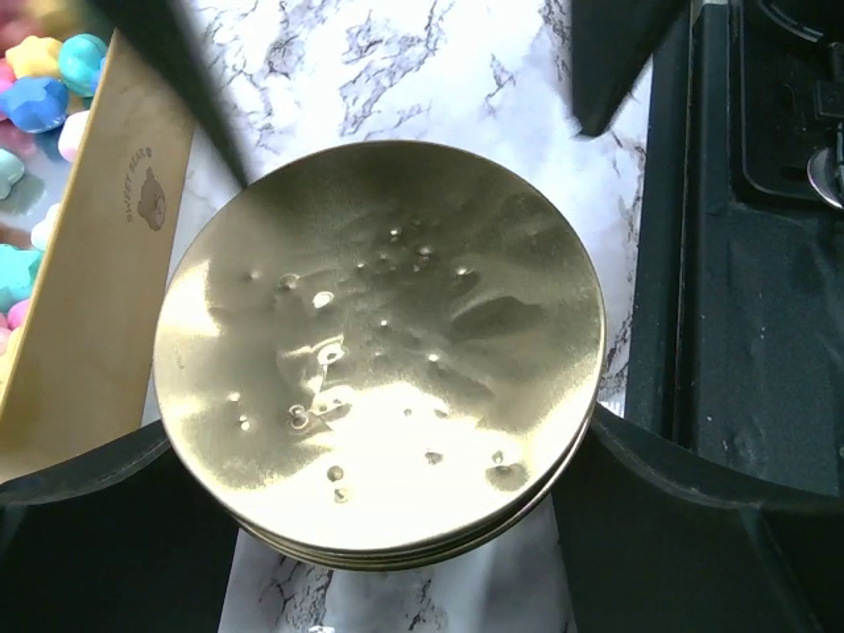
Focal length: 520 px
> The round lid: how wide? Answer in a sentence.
The physical width of the round lid comes out to 0.077 metres.
